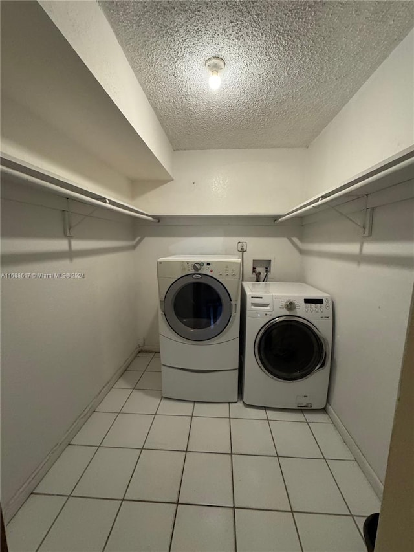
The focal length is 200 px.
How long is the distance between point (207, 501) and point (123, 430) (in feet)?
2.34

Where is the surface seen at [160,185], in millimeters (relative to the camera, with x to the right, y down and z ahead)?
(-521, -1007, 2279)

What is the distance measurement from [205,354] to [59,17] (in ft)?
6.04

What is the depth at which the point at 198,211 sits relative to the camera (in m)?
2.25

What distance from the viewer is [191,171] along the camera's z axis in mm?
2229

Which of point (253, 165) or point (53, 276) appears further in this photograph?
point (253, 165)

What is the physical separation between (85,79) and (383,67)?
1.51 m

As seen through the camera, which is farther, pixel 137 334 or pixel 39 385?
pixel 137 334

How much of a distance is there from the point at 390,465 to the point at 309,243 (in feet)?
5.89

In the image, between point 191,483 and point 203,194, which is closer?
point 191,483

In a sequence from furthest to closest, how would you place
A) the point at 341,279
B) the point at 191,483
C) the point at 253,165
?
the point at 253,165
the point at 341,279
the point at 191,483

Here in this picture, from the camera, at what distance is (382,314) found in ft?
3.57

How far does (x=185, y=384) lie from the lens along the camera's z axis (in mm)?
1699

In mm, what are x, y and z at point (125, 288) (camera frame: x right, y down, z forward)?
(-863, 136, 2162)

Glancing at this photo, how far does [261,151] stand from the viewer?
2152 millimetres

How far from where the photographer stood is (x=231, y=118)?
1.63 m

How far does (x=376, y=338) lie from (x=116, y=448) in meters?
1.70

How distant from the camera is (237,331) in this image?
162 cm

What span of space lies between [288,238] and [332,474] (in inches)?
75.3

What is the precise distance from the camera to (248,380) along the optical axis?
1624 millimetres

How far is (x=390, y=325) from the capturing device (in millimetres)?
1039

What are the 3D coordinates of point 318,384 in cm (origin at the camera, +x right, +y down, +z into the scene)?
(85, 83, 156)

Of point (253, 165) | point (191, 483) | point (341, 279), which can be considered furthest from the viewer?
point (253, 165)
